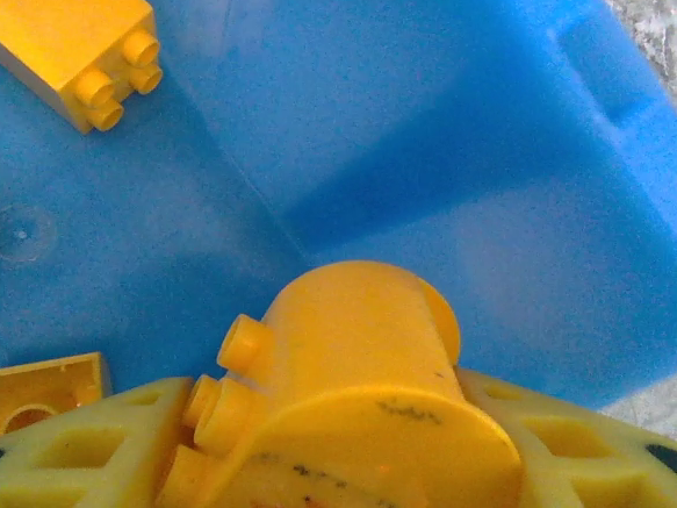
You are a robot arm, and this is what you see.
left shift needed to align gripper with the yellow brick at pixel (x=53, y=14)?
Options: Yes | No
Yes
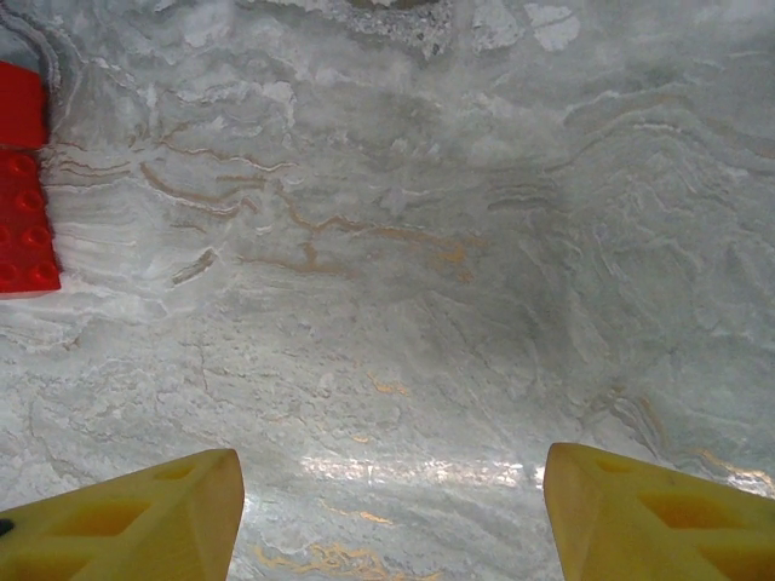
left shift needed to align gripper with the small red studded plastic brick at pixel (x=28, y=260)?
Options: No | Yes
Yes
